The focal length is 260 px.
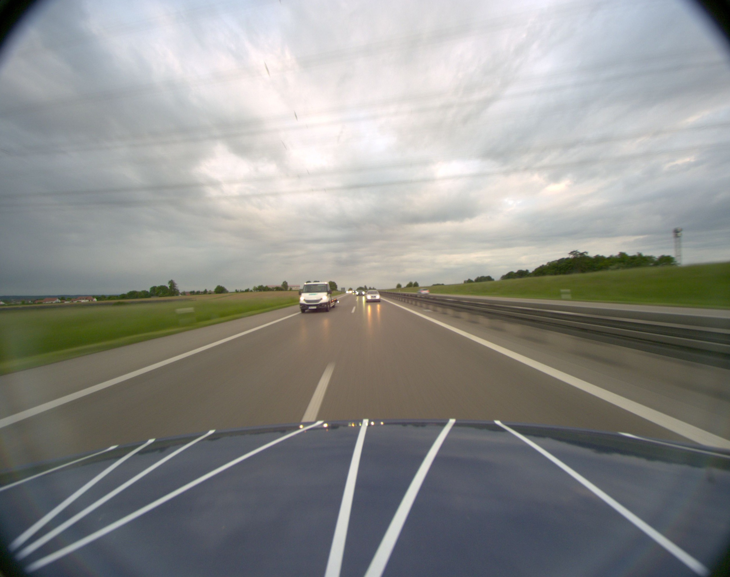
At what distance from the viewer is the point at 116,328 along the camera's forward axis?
10.3 meters

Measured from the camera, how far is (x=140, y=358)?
704 centimetres

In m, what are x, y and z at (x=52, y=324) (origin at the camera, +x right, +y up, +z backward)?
(-11.37, -1.21, -9.29)

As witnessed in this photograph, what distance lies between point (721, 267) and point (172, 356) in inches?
1524

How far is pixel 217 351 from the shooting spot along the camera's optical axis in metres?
7.48

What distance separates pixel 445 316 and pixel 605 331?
7987 millimetres

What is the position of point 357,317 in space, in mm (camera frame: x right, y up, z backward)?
(-517, -1517, -15071)

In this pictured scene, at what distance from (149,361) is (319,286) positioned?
12846 millimetres

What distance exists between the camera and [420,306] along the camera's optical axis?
2354cm

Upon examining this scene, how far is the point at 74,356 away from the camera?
714 cm

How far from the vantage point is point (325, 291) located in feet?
63.3

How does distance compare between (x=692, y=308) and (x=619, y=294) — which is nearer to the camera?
(x=692, y=308)

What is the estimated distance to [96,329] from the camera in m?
9.42

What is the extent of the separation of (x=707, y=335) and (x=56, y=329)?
17.0 meters

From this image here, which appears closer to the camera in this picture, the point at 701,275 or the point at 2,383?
the point at 2,383

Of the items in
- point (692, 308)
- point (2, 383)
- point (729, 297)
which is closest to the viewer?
point (2, 383)

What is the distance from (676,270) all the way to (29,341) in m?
44.4

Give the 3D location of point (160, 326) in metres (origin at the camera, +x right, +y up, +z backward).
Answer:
(-10.14, -1.71, -12.63)

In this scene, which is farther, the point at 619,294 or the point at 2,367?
the point at 619,294

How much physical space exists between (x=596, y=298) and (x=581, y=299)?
136 cm

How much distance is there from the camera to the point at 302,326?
39.5 ft

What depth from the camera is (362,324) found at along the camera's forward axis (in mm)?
11959

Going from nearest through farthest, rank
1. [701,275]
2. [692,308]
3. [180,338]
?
[180,338] → [692,308] → [701,275]
